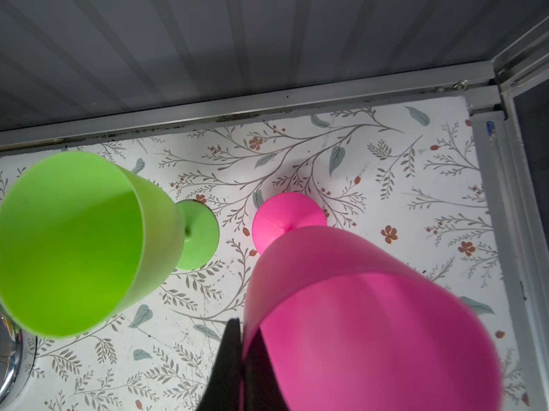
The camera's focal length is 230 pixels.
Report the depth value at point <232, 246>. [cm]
26.3 centimetres

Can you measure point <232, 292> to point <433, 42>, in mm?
331 millimetres

